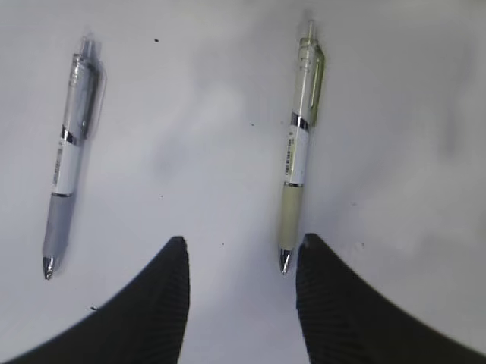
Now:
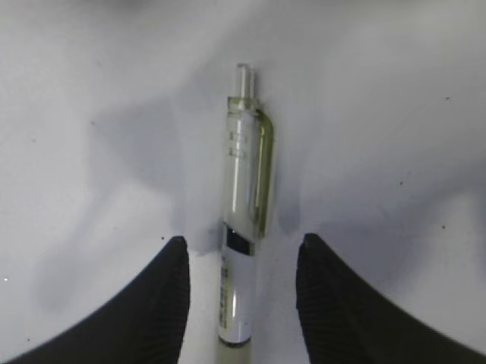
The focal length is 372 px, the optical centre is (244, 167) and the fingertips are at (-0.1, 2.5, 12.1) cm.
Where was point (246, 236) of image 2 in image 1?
[307, 120]
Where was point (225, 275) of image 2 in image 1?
[291, 143]
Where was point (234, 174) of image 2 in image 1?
[301, 82]
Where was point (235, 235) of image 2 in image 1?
[300, 118]
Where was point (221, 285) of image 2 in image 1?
[288, 150]
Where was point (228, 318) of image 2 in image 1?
[293, 168]
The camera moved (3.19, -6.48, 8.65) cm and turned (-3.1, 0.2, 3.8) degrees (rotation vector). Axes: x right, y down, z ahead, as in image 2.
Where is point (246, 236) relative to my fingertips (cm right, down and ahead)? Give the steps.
Match in image 1: (307, 120)
Lens distortion: small
Corrected for the turn = (307, 120) rotated by (3.1, -0.2, -3.8) degrees = (302, 95)
Parallax in y = 95 − 236 = -141 px
Pixels from centre = 95 − 167 = -72 px
Depth = (focal length × move down − pixels from centre × move ahead) / parallax = (372 × (-6.48) − (-72) × 8.65) / (-141) = (-2410.56 − (-622.8)) / (-141) = -1787.76 / (-141) = 12.7 cm
Right of the camera = (x − centre x) × depth / focal length = (246 − 244) × 12.7 / 372 = 0.1 cm
Down from the camera = (y − centre y) × depth / focal length = (236 − 167) × 12.7 / 372 = 2.4 cm
Offset = (right, down, depth) − fingertips = (0.1, 2.4, 12.7) − (-0.1, 2.5, 12.1) = (0.2, -0.1, 0.6) cm
Between the fingers? maybe
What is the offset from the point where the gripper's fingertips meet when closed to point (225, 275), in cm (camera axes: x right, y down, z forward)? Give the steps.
Match in image 1: (291, 143)
Lens distortion: small
Corrected for the turn = (291, 143) rotated by (3.1, -0.2, -3.8) degrees = (288, 120)
Parallax in y = 120 − 275 = -155 px
Pixels from centre = 120 − 167 = -47 px
Depth = (focal length × move down − pixels from centre × move ahead) / parallax = (372 × (-6.48) − (-47) × 8.65) / (-155) = (-2410.56 − (-406.55)) / (-155) = -2004.01 / (-155) = 12.9 cm
Right of the camera = (x − centre x) × depth / focal length = (225 − 244) × 12.9 / 372 = -0.7 cm
Down from the camera = (y − centre y) × depth / focal length = (275 − 167) × 12.9 / 372 = 3.7 cm
Offset = (right, down, depth) − fingertips = (-0.7, 3.7, 12.9) − (-0.1, 2.5, 12.1) = (-0.6, 1.2, 0.8) cm
Between the fingers? maybe
